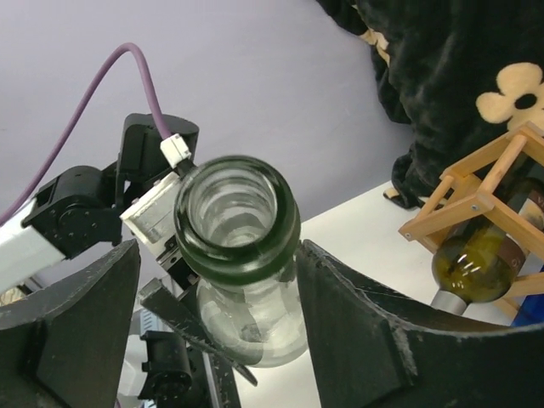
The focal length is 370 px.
Along the approach direction, how far is the wine bottle seen at [480, 257] past the fingertips (millimetres)? No need to be exact.
Answer: approximately 113 mm
What's the distance to the wine rack seen at [470, 203] from the camera position (millimetres)? No need to be exact.
Answer: approximately 358 mm
I'm aiming for the wine rack seen at [470, 203]: left or right from here?
Answer: right
Lateral offset direction of the wine bottle seen at [480, 257] relative to the TCP: left or right?
Answer: right
